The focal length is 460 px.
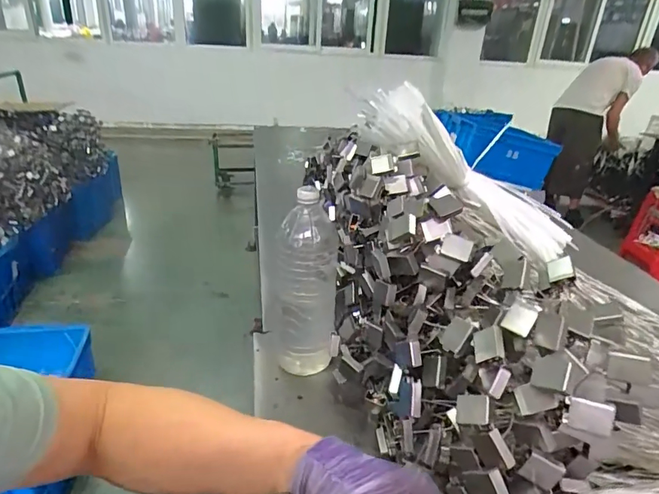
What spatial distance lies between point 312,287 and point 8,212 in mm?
2138

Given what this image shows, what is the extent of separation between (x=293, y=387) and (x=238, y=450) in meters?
0.427

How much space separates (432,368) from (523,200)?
1.336ft

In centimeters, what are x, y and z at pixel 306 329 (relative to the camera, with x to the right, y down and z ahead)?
(-3.7, 13.2, 72.9)

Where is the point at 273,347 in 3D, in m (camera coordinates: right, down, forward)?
(-0.097, 0.174, 0.790)

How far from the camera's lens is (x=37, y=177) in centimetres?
217.1

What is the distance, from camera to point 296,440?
347mm

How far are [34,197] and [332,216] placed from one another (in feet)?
6.474

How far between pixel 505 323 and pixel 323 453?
217 millimetres

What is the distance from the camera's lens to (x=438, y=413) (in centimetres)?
47.0

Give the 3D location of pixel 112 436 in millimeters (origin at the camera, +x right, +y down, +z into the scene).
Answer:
(-177, 155, 373)

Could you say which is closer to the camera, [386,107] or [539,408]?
[539,408]

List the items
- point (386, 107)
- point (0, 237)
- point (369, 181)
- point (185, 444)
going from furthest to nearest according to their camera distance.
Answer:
point (0, 237) > point (386, 107) > point (369, 181) > point (185, 444)

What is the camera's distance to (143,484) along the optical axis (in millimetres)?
379

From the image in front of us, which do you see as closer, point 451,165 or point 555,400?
point 555,400

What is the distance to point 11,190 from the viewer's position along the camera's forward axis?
2.168m

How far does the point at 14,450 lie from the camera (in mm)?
295

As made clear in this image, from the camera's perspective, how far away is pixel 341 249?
74.9 cm

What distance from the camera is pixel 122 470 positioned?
375 millimetres

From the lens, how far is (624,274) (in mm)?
1113

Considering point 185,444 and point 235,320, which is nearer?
point 185,444

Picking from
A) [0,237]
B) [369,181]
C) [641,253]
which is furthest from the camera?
[641,253]

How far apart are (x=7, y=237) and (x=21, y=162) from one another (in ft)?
1.178
